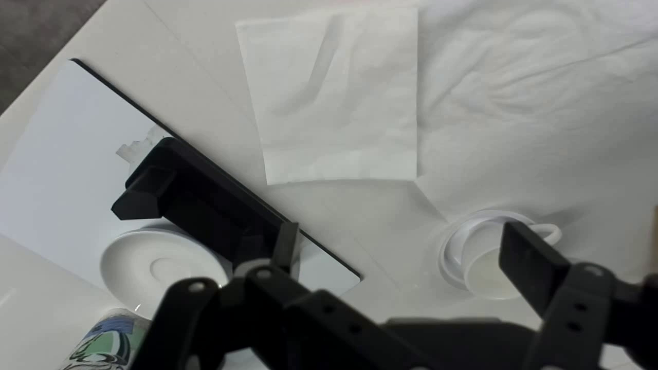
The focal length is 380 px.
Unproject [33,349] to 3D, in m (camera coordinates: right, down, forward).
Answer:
(-0.364, 0.199, 0.461)

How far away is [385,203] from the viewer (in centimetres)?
32.9

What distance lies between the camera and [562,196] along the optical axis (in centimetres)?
31.7

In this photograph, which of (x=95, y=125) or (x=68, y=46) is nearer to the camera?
(x=68, y=46)

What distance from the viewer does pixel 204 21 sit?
25.5cm

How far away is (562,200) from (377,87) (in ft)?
0.620

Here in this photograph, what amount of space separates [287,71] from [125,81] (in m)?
0.122

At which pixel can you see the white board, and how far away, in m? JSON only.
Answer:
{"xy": [56, 154], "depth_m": 0.310}

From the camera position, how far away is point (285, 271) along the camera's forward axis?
0.124 metres

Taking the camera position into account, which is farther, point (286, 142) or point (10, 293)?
point (10, 293)

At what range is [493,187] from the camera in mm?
315

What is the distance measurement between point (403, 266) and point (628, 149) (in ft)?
0.677

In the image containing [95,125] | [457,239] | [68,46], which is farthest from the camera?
[457,239]

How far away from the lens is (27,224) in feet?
1.151

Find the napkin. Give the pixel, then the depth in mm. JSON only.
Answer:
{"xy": [339, 98], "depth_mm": 279}

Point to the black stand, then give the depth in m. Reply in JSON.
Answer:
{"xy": [205, 211], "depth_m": 0.314}

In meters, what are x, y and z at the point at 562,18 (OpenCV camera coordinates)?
(0.149, -0.109, 0.244)

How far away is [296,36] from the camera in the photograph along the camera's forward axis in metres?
0.258

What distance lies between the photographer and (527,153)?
297 mm

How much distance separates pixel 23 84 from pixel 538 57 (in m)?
1.532
